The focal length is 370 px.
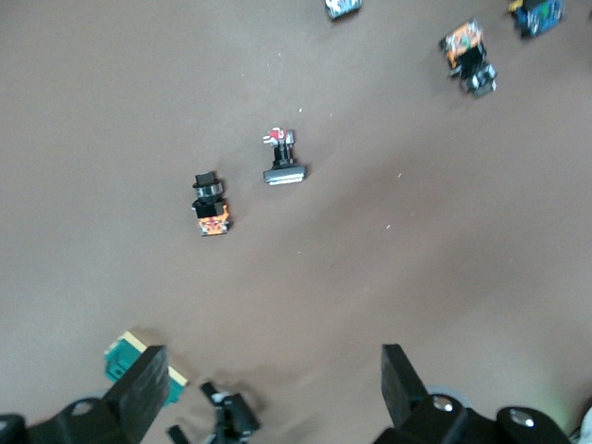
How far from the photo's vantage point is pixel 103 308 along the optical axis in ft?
1.745

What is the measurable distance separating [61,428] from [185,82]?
40.7cm

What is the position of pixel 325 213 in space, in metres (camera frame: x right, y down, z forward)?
(0.038, -0.010, 0.470)

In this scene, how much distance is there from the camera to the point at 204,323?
0.529m

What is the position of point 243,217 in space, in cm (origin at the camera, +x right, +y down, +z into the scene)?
(-6.9, -0.5, 47.8)

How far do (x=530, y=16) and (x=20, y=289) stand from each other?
0.730 m

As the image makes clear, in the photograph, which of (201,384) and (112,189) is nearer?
(112,189)

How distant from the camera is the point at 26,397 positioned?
23.25 inches

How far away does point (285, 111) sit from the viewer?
436 millimetres

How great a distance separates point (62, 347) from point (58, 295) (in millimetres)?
90

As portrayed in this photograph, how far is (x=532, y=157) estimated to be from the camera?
0.435m

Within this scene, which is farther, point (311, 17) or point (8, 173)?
point (8, 173)

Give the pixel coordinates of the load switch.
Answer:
(127, 361)

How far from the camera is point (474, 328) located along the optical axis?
19.95 inches

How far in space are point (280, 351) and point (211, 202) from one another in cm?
24.6

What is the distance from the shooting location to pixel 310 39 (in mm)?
412

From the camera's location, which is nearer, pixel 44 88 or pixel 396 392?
pixel 396 392

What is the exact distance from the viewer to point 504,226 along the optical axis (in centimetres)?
46.2
